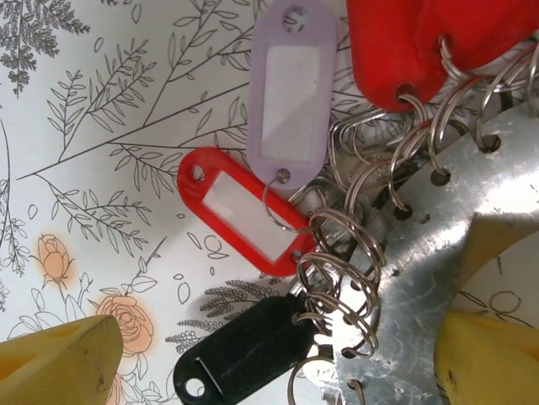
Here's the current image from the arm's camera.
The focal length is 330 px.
If this photo were mirrored left to right, would the red key at (390,67) end up on the right half? Answer: no
Laying a cloth over one half of the frame, right or left, which half leaves the red key at (390,67) uncovered? Answer: left
If the items were numbered upward starting from the bottom of the picture, which of the red tag at (225,200) or the black tag at (261,343) gets the smaller number? Answer: the black tag
